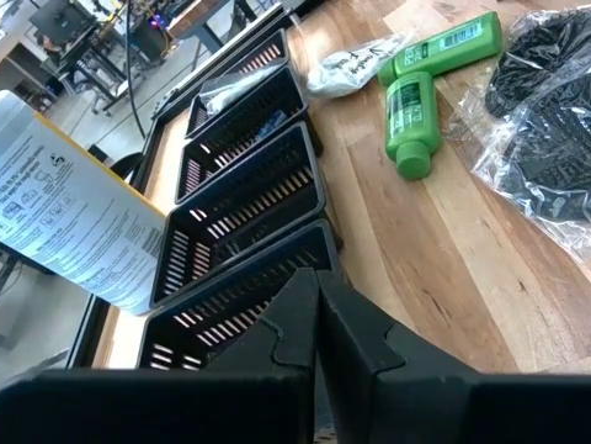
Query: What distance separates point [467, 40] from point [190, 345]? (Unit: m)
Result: Approximately 0.317 meters
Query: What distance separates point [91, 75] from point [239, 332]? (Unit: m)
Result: Approximately 5.895 meters
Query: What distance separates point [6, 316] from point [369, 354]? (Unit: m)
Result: Approximately 4.165 meters
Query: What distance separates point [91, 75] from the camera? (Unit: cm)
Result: Approximately 515.8 centimeters
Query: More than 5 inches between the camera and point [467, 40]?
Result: Yes
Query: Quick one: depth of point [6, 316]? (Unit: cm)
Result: Approximately 330.0 centimeters
